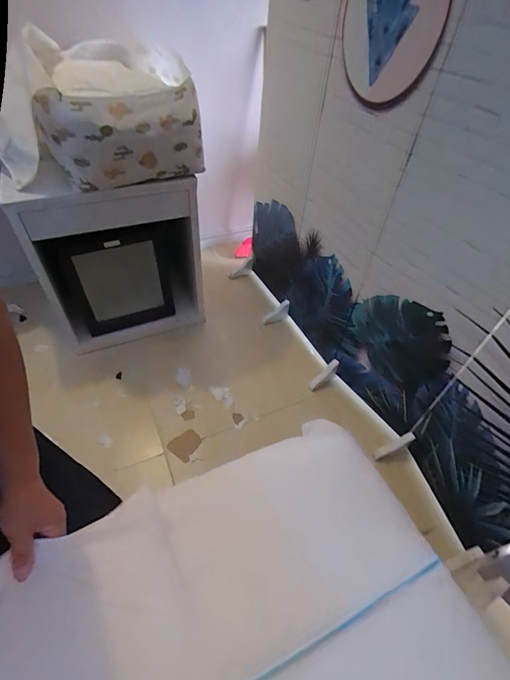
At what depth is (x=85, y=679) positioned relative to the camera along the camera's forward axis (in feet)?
1.261

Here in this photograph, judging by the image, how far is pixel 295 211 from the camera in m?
1.364

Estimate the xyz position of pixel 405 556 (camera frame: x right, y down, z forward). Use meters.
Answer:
(0.268, 0.384, 0.621)

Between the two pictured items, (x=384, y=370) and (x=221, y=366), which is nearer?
(x=384, y=370)

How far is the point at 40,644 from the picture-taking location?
15.65 inches

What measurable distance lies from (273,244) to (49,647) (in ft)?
4.912

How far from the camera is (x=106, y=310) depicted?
140.5 centimetres

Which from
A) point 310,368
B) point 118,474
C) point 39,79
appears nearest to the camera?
point 39,79

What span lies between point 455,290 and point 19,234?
122.9 centimetres

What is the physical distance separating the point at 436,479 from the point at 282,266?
40.46 inches

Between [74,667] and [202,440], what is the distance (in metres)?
0.850

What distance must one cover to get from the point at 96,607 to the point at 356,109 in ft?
3.867

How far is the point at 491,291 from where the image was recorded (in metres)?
0.852

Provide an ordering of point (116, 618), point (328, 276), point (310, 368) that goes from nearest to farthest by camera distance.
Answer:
point (116, 618)
point (328, 276)
point (310, 368)

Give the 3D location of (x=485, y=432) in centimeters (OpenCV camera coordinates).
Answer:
(60.3, 24.2, 91.4)

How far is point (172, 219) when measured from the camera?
118.6 cm

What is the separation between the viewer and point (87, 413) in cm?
123.6

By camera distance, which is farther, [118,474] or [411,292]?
[118,474]

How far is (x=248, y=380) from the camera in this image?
61.09 inches

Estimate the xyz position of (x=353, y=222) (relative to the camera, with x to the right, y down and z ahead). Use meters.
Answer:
(0.305, -0.364, 1.088)

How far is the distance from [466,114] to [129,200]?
2.871 ft

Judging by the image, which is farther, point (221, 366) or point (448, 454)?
point (221, 366)

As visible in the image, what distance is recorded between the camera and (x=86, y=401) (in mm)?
1251
